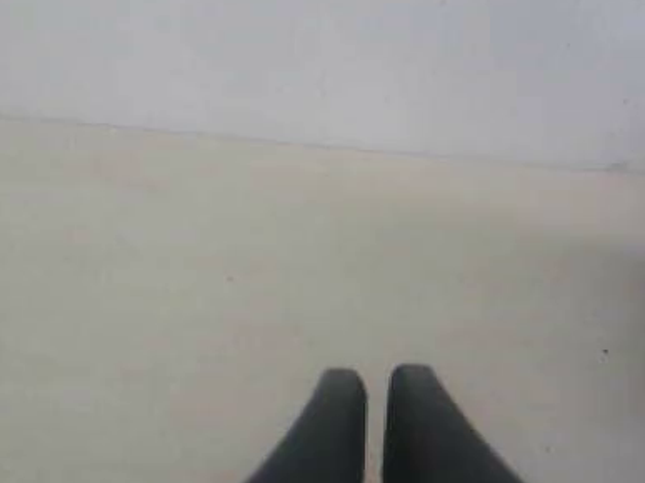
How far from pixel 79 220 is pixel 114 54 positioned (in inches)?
5.76

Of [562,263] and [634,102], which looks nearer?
[562,263]

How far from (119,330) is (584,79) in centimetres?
40.9

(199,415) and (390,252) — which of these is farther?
(390,252)

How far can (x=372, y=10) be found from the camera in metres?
0.603

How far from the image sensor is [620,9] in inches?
24.06

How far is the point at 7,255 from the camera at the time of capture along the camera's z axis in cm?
49.4

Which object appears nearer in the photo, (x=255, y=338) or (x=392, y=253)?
(x=255, y=338)

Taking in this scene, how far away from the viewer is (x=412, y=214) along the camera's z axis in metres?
0.591

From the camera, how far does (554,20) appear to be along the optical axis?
2.014 ft

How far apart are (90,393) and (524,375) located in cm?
22.6

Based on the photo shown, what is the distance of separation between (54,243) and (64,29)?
18.0 cm

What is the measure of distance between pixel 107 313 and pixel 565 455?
0.252 meters

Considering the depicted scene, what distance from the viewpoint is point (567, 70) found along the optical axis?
0.636m

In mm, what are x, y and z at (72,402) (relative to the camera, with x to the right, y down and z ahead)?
(-118, 76, 399)

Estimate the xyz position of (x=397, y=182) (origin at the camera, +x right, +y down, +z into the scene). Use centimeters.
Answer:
(5.8, -4.6, 63.0)

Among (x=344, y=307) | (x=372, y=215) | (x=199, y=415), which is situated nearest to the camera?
(x=199, y=415)

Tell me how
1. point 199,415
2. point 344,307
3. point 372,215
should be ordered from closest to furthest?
1. point 199,415
2. point 344,307
3. point 372,215

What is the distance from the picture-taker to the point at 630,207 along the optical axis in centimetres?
63.9

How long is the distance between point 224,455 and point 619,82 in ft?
1.463

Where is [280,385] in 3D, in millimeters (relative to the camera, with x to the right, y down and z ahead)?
(-21, 74, 421)

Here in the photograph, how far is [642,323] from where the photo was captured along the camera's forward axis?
50.3 centimetres

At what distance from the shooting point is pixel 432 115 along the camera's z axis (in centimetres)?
65.1
